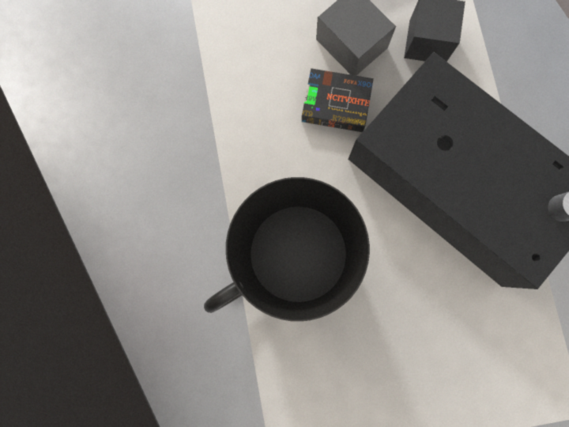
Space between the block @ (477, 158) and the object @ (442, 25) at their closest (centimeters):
2.3 cm
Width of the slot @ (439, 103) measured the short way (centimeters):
0.5 cm
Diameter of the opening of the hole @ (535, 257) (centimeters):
0.6 cm
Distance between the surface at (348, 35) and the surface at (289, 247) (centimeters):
19.3 cm
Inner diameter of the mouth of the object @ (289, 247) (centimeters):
9.6 cm
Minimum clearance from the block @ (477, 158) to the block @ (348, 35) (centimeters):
4.3 cm
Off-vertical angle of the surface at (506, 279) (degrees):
0°
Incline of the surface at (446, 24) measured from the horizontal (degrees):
0°
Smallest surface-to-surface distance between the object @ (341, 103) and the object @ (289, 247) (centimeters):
7.7 cm
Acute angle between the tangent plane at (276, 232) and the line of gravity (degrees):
90°
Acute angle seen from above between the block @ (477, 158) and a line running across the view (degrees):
41°
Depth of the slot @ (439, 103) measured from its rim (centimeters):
0.4 cm
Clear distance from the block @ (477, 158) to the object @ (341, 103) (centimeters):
0.6 cm
